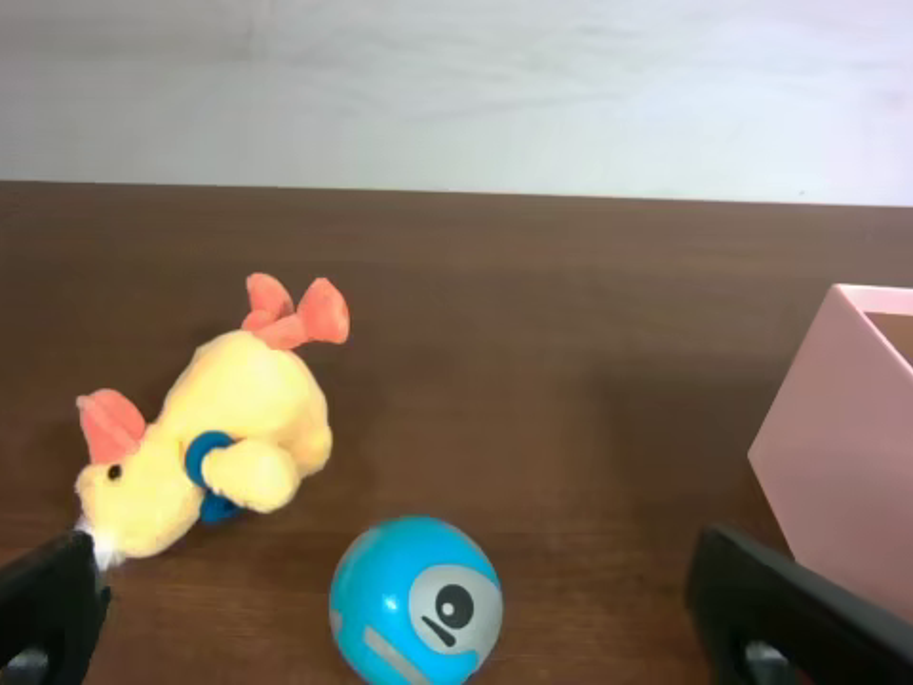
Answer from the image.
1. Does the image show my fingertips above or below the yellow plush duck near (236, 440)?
below
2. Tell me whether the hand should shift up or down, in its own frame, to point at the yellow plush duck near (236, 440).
down
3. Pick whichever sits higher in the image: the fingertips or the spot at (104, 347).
the spot at (104, 347)
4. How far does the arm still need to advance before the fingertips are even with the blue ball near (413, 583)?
6.7 centimeters
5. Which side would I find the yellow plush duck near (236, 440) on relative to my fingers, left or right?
left
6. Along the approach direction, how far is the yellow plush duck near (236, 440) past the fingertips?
14.4 centimeters
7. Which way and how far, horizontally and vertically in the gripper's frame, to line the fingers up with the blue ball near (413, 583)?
right by 0.4 centimeters and down by 7.8 centimeters
